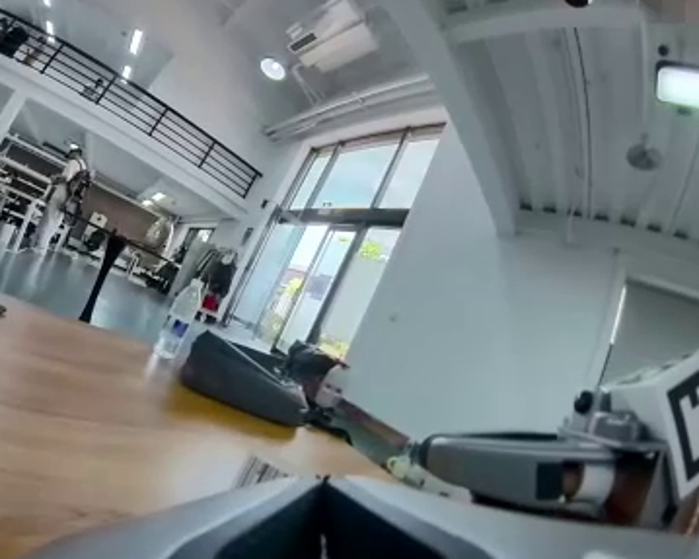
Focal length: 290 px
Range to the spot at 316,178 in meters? 5.60
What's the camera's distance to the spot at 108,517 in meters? 0.15
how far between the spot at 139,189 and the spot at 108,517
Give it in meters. 7.51
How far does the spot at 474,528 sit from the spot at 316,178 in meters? 5.93
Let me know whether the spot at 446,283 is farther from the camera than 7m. No
